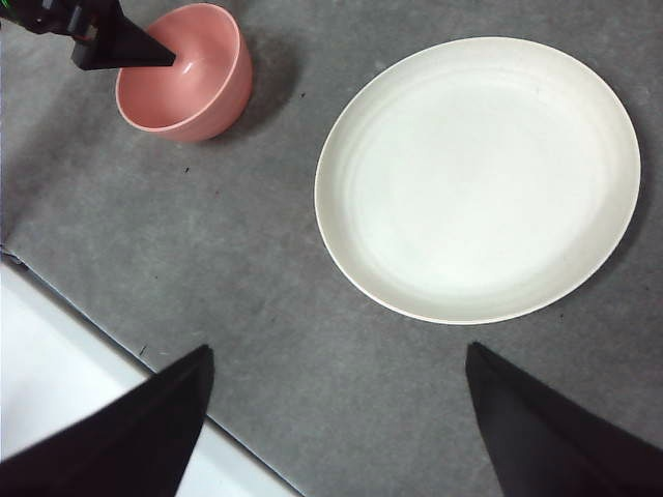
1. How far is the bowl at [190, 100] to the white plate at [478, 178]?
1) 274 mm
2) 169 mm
1
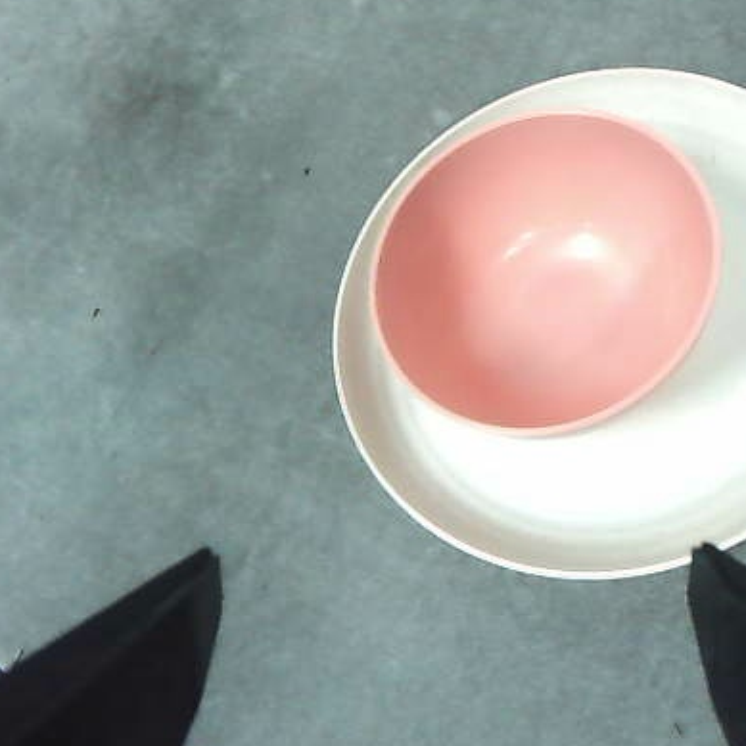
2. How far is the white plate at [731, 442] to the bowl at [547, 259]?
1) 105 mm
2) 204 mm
1
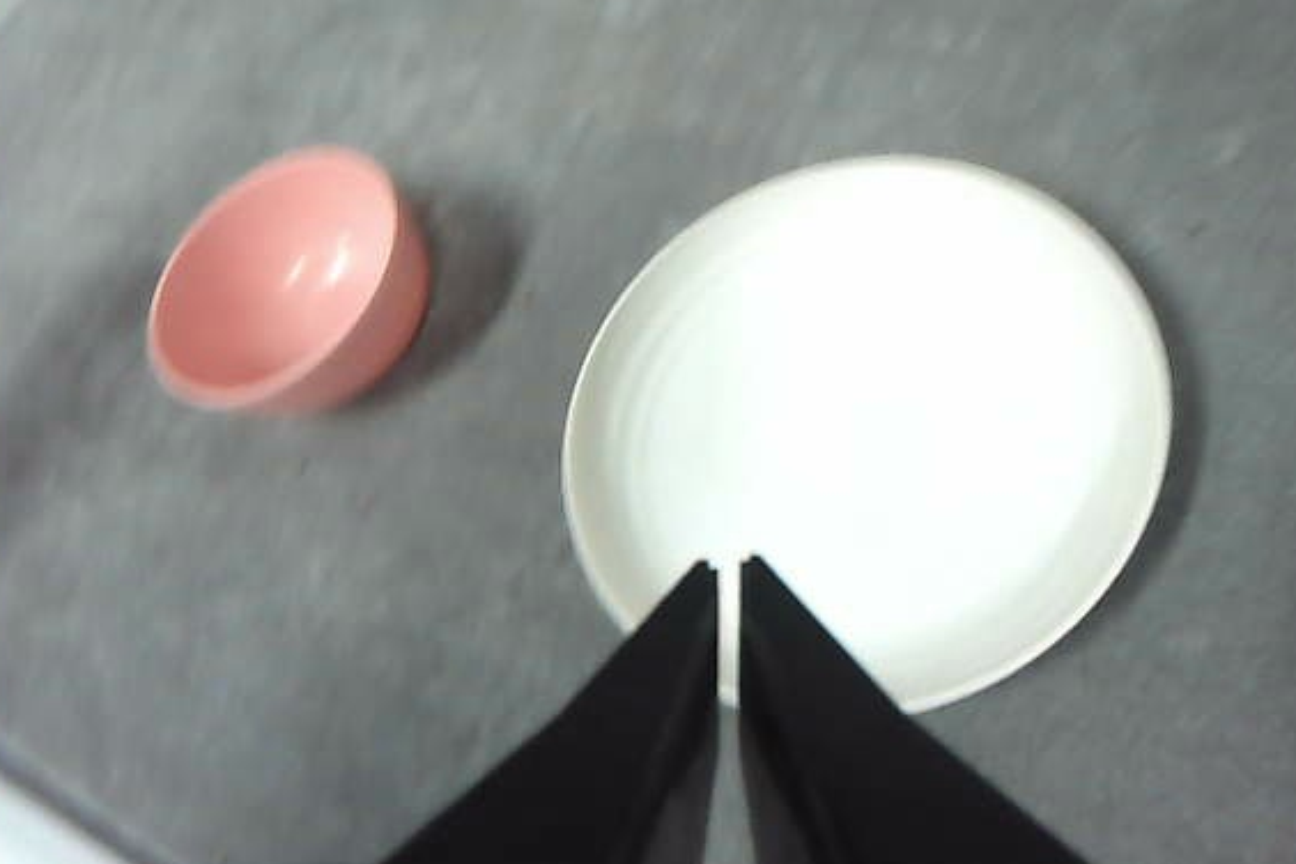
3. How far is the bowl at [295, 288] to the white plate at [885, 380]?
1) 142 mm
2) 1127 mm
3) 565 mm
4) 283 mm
4
